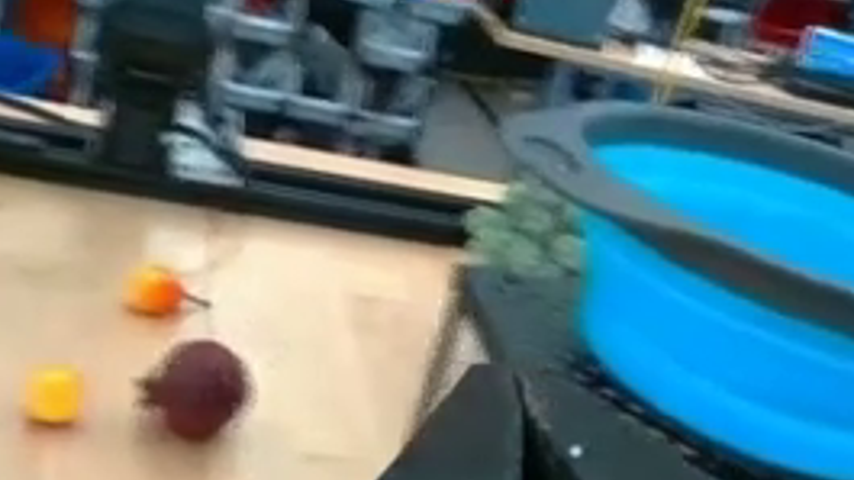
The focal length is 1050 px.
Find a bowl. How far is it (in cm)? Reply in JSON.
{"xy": [833, 314], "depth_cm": 28.5}
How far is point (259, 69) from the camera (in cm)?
250.0
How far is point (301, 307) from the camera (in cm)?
68.7
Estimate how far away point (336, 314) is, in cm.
69.4
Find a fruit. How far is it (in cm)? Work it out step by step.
Pixel: (194, 388)
Edges: (165, 421), (233, 353)
Size in the image = sqrt((233 - 165)^2 + (421 - 353)^2) = 96 px
Physical size: about 4.7 cm
Depth = focal length * physical size / size in the image = 1050 * 4.7 / 96 = 51.4 cm
